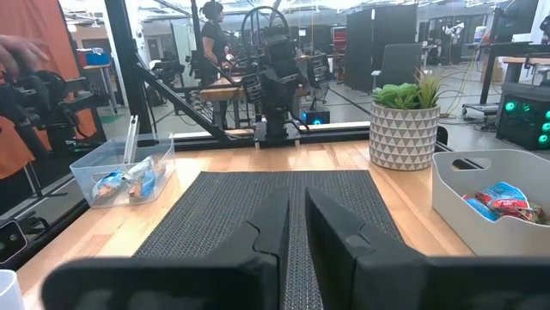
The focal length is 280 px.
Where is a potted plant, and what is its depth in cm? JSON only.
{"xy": [406, 108], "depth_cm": 53.8}
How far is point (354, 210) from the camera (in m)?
0.442
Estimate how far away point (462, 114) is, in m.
3.961
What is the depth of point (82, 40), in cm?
392.4
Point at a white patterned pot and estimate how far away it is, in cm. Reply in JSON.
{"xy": [404, 128], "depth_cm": 53.0}
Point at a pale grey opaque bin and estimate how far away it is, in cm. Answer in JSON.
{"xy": [510, 236], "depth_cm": 27.5}
